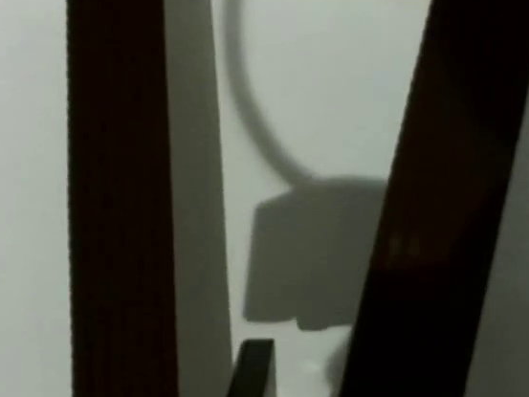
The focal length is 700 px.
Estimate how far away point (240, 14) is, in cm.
21.4
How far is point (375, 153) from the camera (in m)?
0.21
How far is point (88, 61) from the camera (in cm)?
17.1
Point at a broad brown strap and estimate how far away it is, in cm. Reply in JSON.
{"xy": [121, 204], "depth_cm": 16.8}
